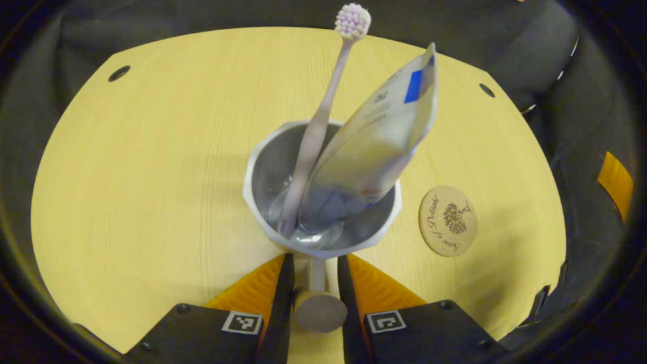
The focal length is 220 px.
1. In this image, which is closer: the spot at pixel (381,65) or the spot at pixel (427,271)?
spot at pixel (427,271)
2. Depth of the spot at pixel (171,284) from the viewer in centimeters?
15.4
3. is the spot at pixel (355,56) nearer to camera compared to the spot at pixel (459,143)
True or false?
false
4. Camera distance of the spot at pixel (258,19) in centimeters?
34.9
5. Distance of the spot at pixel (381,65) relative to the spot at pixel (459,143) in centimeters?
22.9
